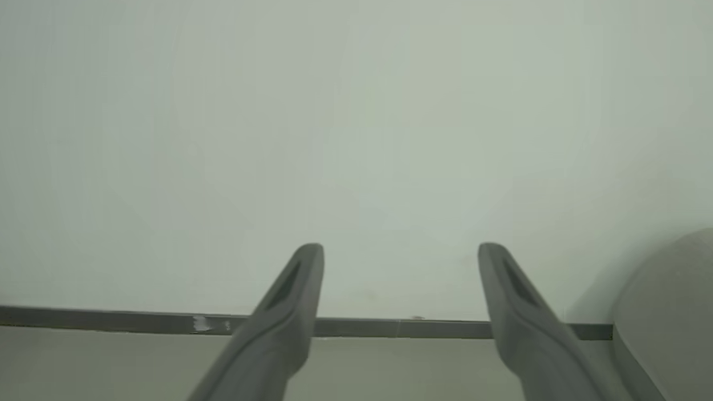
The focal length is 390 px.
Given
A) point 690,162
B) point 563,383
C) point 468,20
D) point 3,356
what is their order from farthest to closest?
point 3,356
point 690,162
point 468,20
point 563,383

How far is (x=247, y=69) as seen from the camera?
48.0 centimetres

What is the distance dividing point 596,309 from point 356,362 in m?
0.480

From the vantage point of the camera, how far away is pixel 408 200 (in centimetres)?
58.3

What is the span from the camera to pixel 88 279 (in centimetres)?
65.6

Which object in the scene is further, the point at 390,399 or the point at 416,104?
the point at 390,399

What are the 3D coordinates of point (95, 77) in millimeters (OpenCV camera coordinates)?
(-302, -143, 486)

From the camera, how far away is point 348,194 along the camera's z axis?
576 mm

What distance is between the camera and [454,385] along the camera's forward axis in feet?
2.138

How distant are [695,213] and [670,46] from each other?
318 millimetres

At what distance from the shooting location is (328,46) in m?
0.465

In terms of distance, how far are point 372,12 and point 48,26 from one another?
35.4 cm

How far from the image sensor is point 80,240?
0.615m

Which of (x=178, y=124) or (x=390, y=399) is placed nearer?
(x=178, y=124)

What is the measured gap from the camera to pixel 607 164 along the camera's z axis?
1.792ft

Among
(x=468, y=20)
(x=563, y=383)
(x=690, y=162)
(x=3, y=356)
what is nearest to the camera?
(x=563, y=383)

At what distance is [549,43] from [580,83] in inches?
2.94

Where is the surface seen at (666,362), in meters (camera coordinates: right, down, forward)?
(0.475, 0.251, 0.532)

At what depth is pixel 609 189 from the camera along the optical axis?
570mm

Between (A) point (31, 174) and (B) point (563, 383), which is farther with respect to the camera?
(A) point (31, 174)

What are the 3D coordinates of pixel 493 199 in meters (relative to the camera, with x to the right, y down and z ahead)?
(0.210, 0.000, 0.583)

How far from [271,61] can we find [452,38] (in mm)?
215

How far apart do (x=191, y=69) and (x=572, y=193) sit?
0.556 metres
